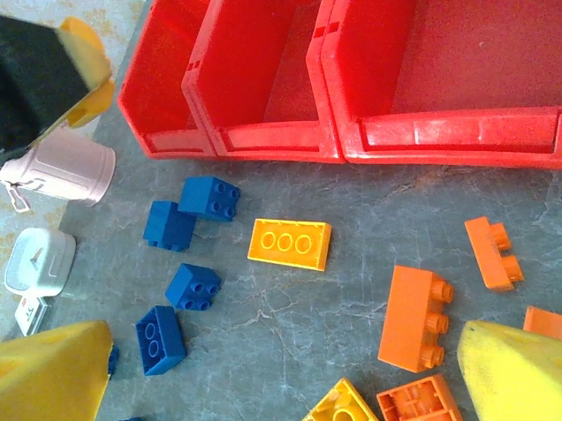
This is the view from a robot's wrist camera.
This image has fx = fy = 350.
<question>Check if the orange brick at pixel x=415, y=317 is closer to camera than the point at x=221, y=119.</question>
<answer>yes</answer>
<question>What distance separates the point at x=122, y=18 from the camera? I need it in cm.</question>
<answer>64.7cm</answer>
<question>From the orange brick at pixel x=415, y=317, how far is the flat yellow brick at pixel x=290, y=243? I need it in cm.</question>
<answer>10.6cm</answer>
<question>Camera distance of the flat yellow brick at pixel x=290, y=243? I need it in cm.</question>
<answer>24.9cm</answer>
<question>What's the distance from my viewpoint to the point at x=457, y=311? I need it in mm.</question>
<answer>183mm</answer>
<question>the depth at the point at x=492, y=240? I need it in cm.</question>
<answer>15.5cm</answer>
